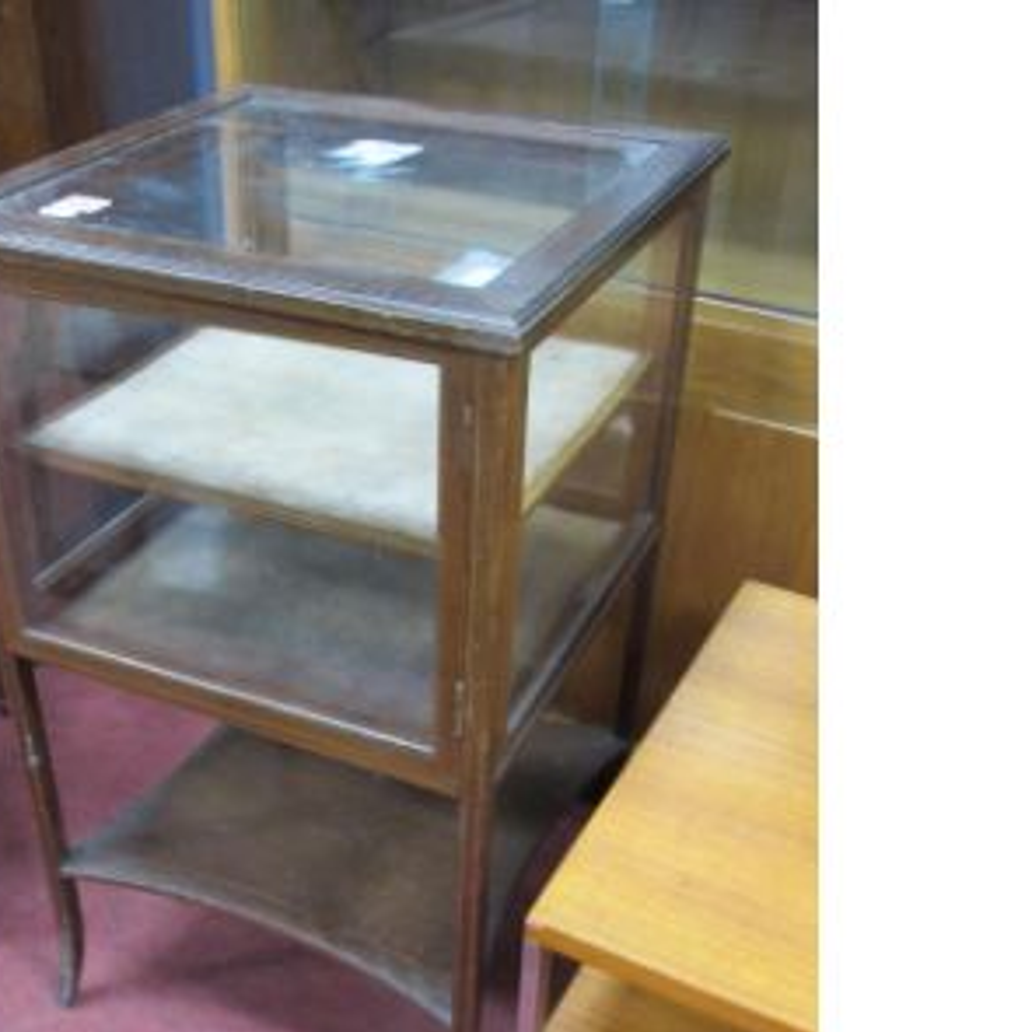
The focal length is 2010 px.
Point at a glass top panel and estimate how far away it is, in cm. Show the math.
Pixel: (337, 190)
Edge pixels: (1, 197), (638, 169)
Size in the image = √((638 − 1)² + (197 − 169)²) = 638 px
True size ≈ 45.4 cm
Distance from the camera = focal length × true size / size in the image = 2010 × 45.4 / 638 = 143.0 cm
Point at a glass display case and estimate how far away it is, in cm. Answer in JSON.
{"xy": [323, 491], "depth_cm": 143.0}
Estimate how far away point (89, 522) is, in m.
1.618
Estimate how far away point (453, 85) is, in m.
1.755
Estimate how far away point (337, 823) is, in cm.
178.9
